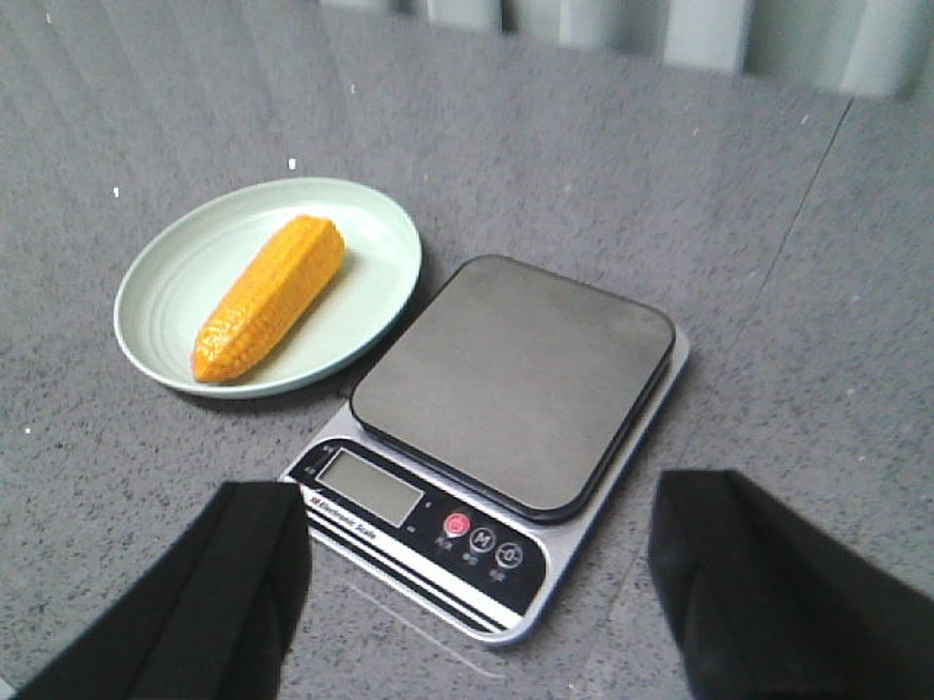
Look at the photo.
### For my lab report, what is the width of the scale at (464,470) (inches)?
5.5

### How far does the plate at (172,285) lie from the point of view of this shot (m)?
0.504

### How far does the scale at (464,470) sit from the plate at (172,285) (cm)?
27.4

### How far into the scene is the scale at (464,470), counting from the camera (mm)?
351

